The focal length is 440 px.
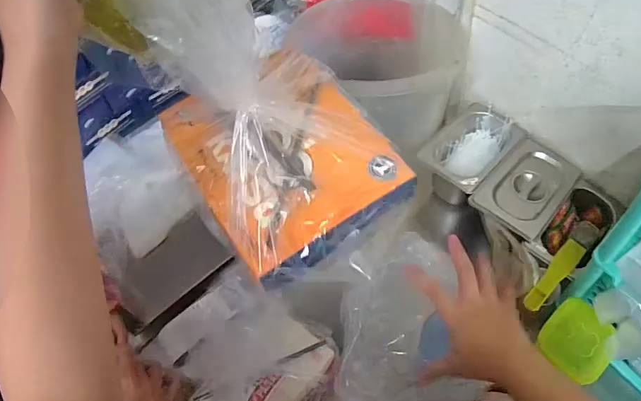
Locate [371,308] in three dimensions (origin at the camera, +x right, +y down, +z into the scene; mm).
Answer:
(64, 138, 546)

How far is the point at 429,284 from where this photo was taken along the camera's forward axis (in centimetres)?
42.1

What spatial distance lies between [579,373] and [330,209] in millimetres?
356

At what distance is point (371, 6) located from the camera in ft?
2.320

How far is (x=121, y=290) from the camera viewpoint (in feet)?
2.167

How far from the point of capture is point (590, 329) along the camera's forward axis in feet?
1.455

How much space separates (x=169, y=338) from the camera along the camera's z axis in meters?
0.601

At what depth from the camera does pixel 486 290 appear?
42.8cm

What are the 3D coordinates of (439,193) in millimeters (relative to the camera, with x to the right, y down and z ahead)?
(192, -14, 695)

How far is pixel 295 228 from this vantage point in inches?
14.38

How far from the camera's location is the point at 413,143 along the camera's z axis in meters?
0.668

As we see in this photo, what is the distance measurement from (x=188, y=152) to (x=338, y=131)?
14.6 centimetres

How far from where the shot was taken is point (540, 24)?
51.3cm

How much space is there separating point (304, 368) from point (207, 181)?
0.261 metres

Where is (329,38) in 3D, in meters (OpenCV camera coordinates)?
(0.005, -0.294, 0.757)
